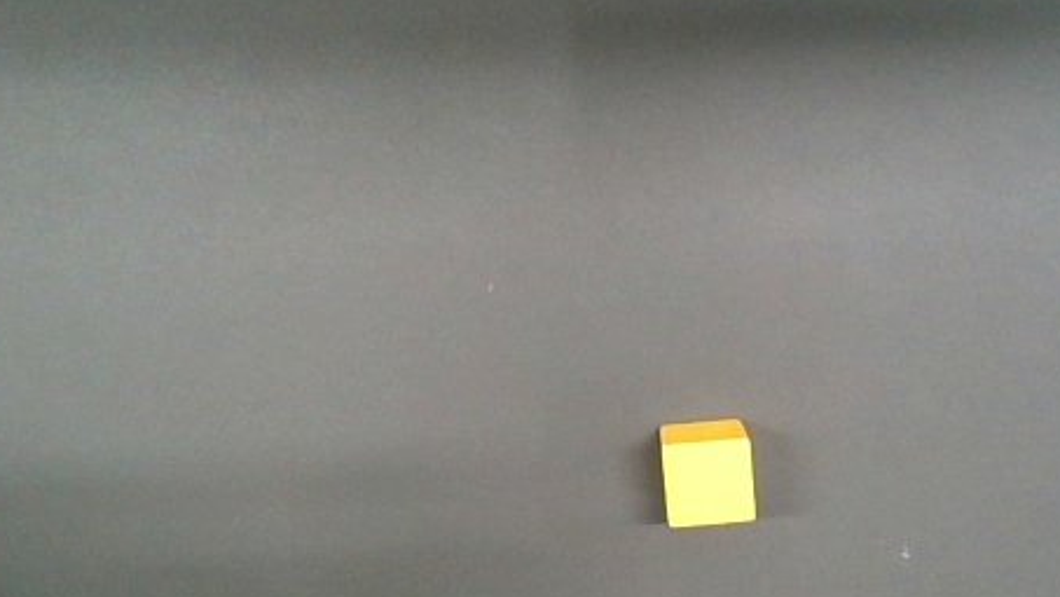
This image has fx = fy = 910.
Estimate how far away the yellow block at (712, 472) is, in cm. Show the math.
Physical span ≈ 4.9 cm
Edges: (665, 477), (752, 469)
Span in pixels = √((752 - 665)² + (477 - 469)²) = 87 px
Depth = focal length · physical span / span in pixels = 910 · 4.9 / 87 = 51.3 cm
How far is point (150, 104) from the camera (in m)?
0.542
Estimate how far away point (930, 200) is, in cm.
54.1
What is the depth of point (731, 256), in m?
0.548
